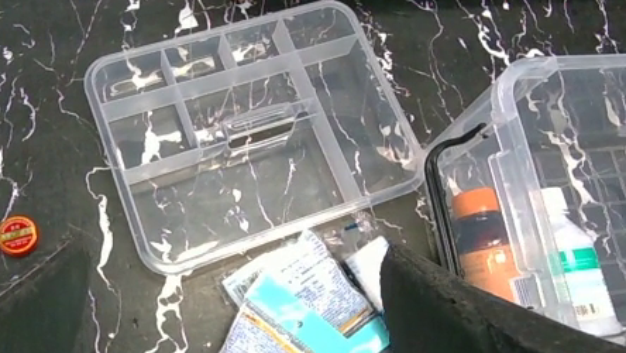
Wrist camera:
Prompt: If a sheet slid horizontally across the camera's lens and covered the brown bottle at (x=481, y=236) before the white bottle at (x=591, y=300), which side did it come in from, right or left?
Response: left

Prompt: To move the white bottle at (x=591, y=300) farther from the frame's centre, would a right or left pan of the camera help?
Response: left

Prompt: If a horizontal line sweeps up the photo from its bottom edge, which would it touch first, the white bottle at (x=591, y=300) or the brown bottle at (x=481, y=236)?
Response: the white bottle

